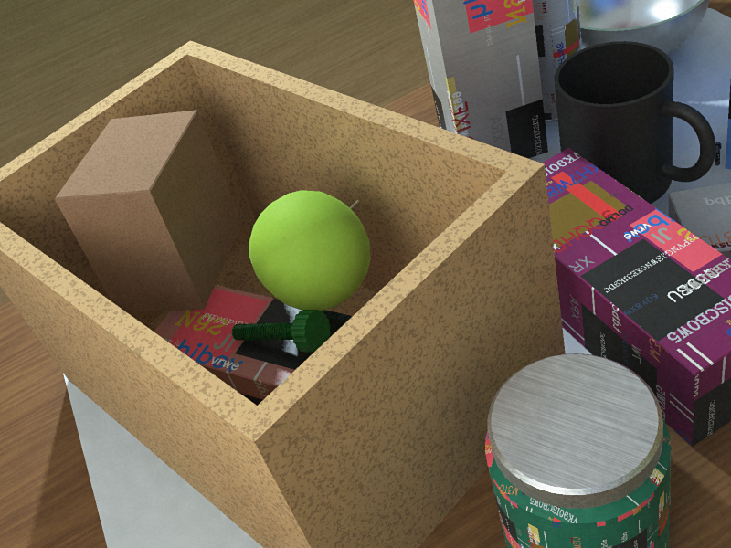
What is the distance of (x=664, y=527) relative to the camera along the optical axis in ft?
1.427

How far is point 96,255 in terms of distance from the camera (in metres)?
0.545

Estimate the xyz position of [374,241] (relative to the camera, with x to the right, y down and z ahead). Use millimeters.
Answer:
(6, -22, 598)

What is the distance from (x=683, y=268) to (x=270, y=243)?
237mm

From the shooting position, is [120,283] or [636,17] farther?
[636,17]

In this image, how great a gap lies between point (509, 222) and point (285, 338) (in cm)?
15.0

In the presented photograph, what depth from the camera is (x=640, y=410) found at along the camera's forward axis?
1.333 feet

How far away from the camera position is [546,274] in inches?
19.33

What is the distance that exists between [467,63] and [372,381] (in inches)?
12.75

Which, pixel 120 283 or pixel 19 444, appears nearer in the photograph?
pixel 120 283

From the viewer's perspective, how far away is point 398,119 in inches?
19.77

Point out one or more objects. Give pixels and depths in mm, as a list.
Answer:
- box (642, 293): 508 mm
- bolt (301, 331): 494 mm
- jar (579, 457): 396 mm

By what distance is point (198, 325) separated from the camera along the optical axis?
1.821 ft

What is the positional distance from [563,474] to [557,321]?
0.146 m

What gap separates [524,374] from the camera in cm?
43.5

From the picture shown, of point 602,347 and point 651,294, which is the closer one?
point 651,294

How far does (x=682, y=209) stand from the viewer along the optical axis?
59.9 centimetres

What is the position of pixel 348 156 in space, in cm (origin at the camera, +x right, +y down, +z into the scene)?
(-1.0, -7.2, 55.0)
